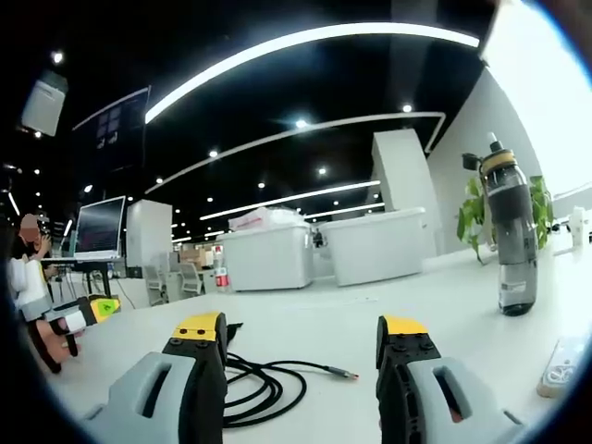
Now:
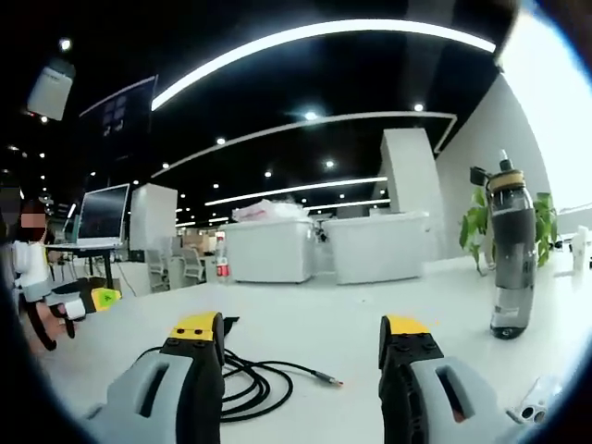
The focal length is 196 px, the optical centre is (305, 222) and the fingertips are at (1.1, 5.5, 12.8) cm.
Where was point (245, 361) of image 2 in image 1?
[253, 363]
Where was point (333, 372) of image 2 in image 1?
[346, 366]
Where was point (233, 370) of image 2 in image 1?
[241, 373]
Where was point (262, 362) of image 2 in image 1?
[271, 363]
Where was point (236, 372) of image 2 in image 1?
[244, 375]
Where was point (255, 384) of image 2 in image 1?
[266, 385]
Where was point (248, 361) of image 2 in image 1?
[256, 363]
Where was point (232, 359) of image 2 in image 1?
[239, 363]
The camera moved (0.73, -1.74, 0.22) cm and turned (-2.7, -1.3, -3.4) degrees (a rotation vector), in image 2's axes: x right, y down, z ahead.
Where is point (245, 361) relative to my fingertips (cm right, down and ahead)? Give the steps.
Match in image 1: (253, 363)
Lens distortion: too large to triangulate
Depth ≈ 19.8 cm
Right of the camera ≈ -7.8 cm
Down from the camera ≈ 18.0 cm
Offset = (right, down, depth) - fingertips = (-7.8, 18.0, 19.8) - (1.1, 5.5, 12.8) = (-8.9, 12.5, 7.0) cm
Would the fingertips close on that exact spot? no
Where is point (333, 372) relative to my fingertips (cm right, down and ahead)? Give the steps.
Match in image 1: (346, 366)
Lens distortion: too large to triangulate
Depth ≈ 17.8 cm
Right of the camera ≈ 3.2 cm
Down from the camera ≈ 17.5 cm
Offset = (right, down, depth) - fingertips = (3.2, 17.5, 17.8) - (1.1, 5.5, 12.8) = (2.1, 12.0, 5.0) cm
Would the fingertips close on that exact spot? no
